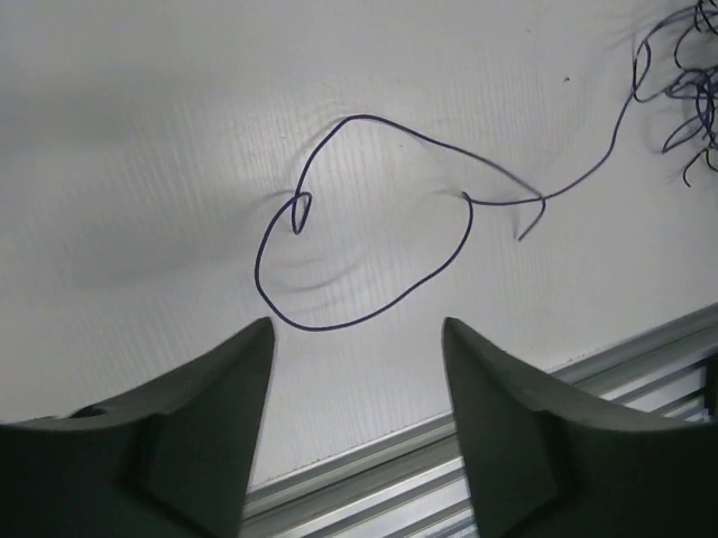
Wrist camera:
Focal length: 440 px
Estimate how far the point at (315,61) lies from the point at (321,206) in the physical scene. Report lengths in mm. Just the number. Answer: 71
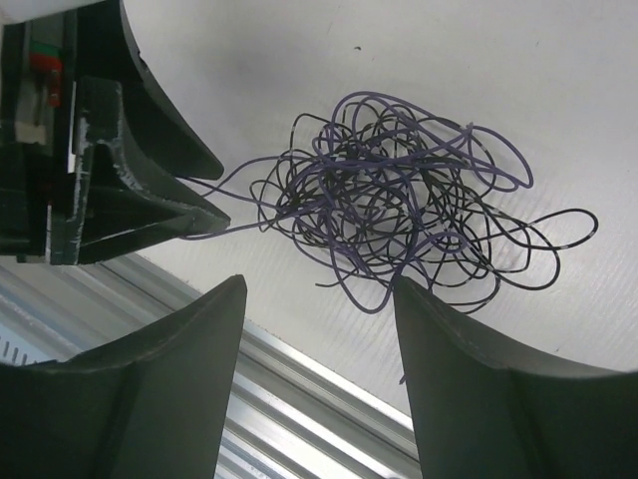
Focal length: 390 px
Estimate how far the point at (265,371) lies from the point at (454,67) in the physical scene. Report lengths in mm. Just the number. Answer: 240
